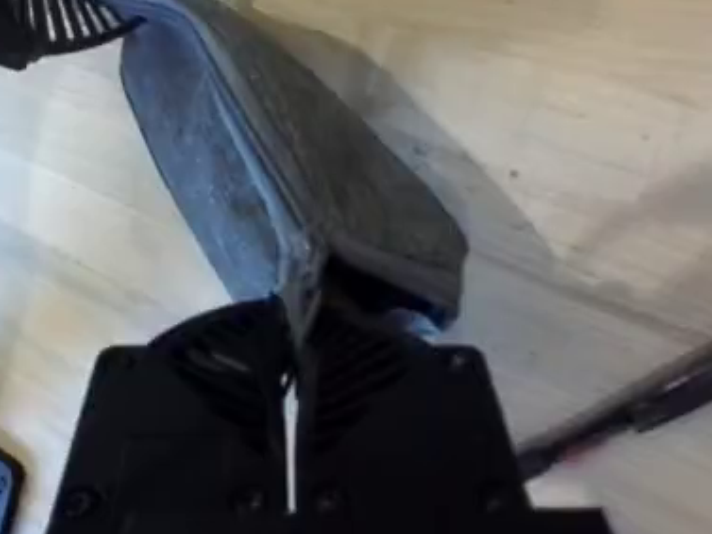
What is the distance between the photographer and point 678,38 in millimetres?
298

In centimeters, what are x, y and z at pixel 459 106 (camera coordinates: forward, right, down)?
(33.1, 4.8, -7.5)

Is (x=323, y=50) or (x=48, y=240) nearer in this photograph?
(x=323, y=50)

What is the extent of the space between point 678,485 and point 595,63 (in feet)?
0.605

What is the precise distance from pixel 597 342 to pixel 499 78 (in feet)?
0.415

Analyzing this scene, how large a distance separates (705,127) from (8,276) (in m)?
0.407

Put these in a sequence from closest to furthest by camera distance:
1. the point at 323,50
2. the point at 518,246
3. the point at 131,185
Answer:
the point at 518,246, the point at 323,50, the point at 131,185

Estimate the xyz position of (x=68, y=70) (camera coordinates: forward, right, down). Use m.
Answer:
(0.414, -0.179, -0.123)

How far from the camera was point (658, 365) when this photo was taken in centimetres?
30.9

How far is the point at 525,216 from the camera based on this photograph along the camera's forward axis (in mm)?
324

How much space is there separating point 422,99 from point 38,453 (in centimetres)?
33.6

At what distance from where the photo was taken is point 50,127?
42.2cm

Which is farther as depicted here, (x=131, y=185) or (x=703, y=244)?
(x=131, y=185)

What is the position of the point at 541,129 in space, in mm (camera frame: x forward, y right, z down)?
(319, 82, -62)

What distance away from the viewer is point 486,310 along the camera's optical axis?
13.10 inches

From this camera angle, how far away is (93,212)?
1.358ft

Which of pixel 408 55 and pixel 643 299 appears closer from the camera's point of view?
pixel 643 299

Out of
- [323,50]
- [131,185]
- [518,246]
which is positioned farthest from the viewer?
[131,185]

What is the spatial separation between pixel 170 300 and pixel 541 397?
0.684 feet

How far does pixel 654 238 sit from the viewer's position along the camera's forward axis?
306mm

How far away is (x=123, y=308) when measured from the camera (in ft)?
1.345

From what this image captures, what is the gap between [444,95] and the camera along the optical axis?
0.333m

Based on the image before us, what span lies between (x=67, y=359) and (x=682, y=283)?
0.349m
